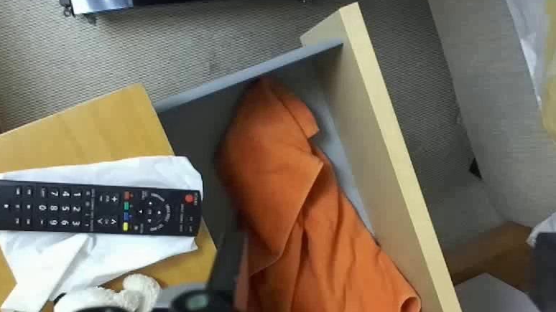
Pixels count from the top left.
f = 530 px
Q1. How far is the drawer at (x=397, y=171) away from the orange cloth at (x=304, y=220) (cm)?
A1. 18.1cm

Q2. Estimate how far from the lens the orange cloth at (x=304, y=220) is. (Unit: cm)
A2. 79.3cm

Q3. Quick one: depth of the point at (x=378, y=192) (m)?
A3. 0.769m

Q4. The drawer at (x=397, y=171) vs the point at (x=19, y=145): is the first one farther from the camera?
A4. Yes

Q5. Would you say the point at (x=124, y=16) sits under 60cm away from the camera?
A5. No

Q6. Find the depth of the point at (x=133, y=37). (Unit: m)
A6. 1.287m

